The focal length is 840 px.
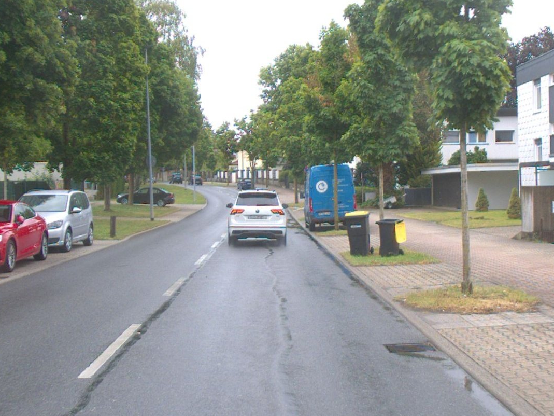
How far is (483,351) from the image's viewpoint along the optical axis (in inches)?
323

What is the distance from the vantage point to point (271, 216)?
81.7ft

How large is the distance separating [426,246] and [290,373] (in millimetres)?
16123

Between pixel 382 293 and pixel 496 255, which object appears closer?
pixel 382 293

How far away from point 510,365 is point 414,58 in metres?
5.76

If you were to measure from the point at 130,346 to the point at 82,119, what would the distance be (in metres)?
32.9

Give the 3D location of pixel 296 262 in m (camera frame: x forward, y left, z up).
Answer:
(20.21, -0.48, -1.24)

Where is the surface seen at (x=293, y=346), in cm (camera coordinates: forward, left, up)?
(875, -17, -137)

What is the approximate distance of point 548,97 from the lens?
38800 mm

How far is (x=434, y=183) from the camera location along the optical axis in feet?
199

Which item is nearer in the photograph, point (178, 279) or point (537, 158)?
point (178, 279)

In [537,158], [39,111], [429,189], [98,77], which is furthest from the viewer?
[429,189]

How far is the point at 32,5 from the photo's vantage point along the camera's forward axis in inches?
690

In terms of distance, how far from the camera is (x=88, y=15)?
39.2m

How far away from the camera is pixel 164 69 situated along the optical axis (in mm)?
49963

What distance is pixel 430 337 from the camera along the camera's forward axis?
9257 mm

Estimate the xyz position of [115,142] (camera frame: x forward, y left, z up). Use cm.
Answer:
(4121, 794, 306)

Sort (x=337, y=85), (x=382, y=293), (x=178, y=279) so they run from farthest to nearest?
(x=337, y=85) → (x=178, y=279) → (x=382, y=293)

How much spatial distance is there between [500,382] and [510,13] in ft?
22.1

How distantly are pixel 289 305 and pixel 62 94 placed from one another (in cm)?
913

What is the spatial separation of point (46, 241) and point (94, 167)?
20.0m

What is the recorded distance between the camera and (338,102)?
102 ft

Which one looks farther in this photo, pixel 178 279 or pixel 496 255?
pixel 496 255
